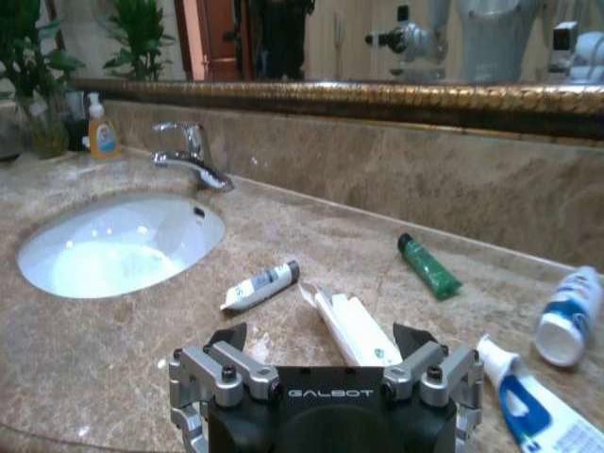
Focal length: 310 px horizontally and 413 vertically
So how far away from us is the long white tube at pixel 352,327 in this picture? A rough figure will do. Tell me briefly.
I'd say 33 cm.
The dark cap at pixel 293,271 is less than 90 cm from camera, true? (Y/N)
Y
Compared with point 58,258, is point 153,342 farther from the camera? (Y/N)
N
